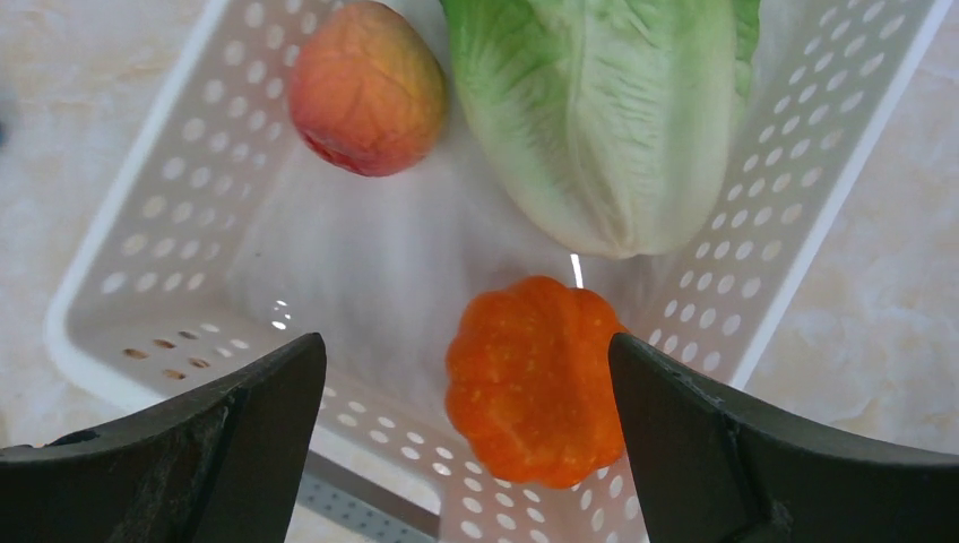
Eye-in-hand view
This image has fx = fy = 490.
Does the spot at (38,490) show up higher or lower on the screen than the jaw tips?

In the picture, the spot at (38,490) appears lower than the jaw tips.

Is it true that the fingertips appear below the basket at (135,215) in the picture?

Yes.

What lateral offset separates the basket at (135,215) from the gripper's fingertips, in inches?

Best guess: 4 in to the left.

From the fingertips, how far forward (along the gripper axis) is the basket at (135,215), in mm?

The basket at (135,215): 36 mm.

